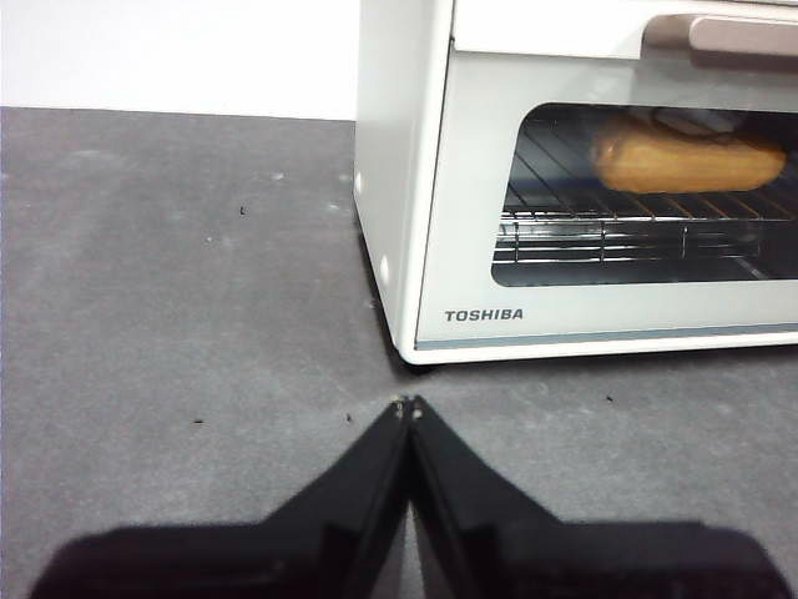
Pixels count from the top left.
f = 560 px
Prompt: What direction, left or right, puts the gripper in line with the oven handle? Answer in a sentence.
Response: It's right for the oven handle.

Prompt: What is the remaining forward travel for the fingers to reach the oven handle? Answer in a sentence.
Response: The oven handle is 10.8cm ahead.

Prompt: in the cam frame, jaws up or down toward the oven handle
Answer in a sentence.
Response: Move up in the image.

